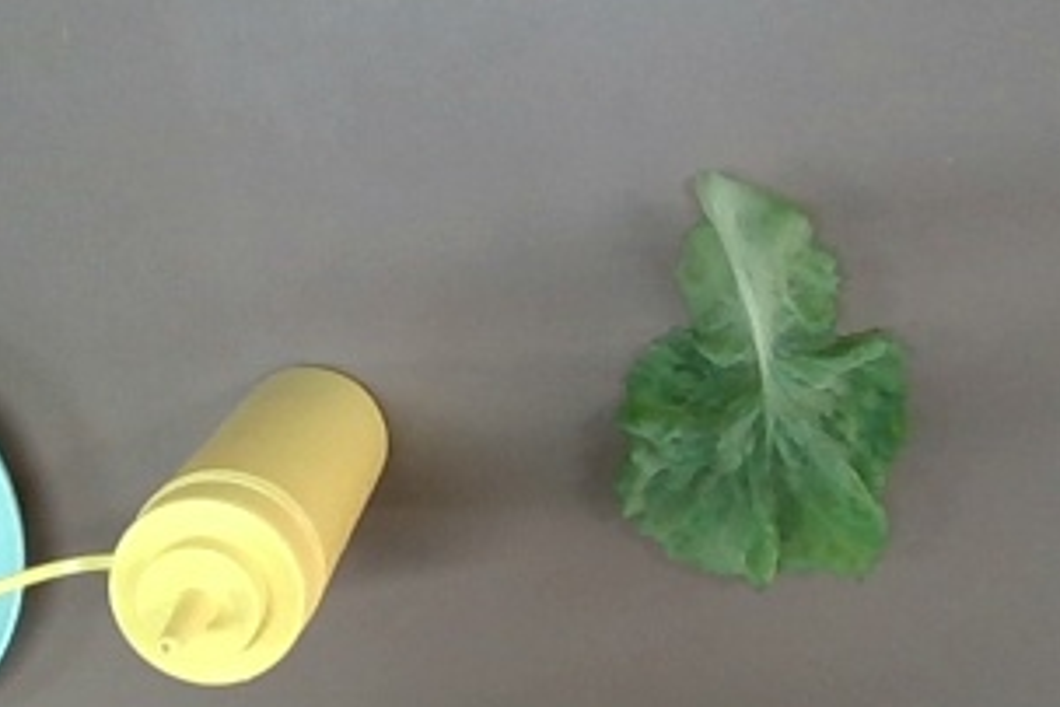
Suppose a light puff of air blows the green lettuce leaf slightly toward the camera's right. Do the green lettuce leaf and the yellow squeeze bottle near <225, 561> end up further apart or closer together?
Further apart.
If you push the yellow squeeze bottle near <225, 561> toward the centre of the photo, on which side of it are you, left or right?
Left.
If a scanner read this picture from top to bottom, which of the yellow squeeze bottle near <225, 561> or the green lettuce leaf would get scanned last?
The yellow squeeze bottle.
If you crop this photo a little at a time from the bottom edge, which of the green lettuce leaf or the yellow squeeze bottle near <225, 561> gets cut off first?
The yellow squeeze bottle.
